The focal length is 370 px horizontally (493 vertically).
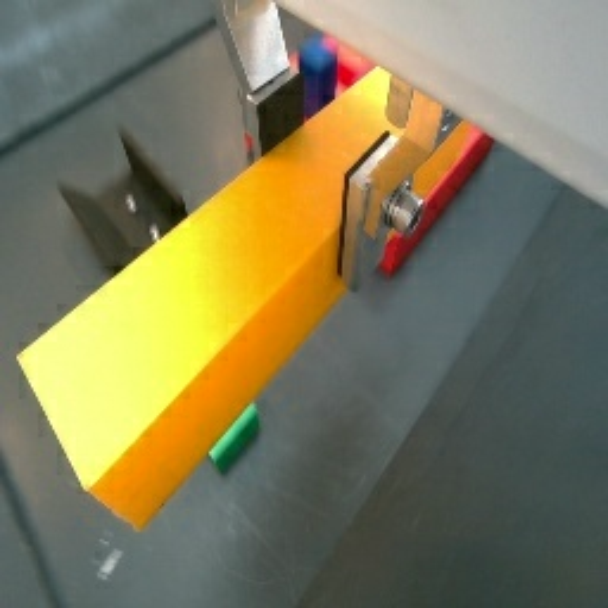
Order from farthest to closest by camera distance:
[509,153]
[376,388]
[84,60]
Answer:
1. [84,60]
2. [509,153]
3. [376,388]

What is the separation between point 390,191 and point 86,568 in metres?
0.319

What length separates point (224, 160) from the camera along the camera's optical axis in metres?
0.489

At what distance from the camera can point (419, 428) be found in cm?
32.1

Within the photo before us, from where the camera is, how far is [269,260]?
0.121m

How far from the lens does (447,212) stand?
44.8 cm

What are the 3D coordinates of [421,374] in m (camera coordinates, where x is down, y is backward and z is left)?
(0.051, -0.359, -0.121)

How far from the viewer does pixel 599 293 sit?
0.991 feet

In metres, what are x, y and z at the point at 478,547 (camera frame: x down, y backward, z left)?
(0.110, -0.221, -0.109)

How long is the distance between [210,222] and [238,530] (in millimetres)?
237

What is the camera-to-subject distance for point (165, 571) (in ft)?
0.945

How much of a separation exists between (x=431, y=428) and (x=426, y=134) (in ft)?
0.802

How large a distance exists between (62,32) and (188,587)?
0.564 m

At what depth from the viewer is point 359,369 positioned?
0.361 meters

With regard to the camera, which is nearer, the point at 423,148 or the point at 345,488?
the point at 423,148

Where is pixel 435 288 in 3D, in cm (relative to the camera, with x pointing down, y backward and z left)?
(-1.2, -40.1, -15.0)

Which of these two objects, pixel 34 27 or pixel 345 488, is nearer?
pixel 345 488

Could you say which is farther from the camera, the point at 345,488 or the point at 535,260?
the point at 535,260

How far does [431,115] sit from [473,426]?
0.767 ft

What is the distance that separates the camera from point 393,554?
253mm

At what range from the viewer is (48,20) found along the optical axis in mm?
511

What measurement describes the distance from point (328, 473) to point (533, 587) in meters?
0.159

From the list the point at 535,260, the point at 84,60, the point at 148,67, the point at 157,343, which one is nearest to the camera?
the point at 157,343
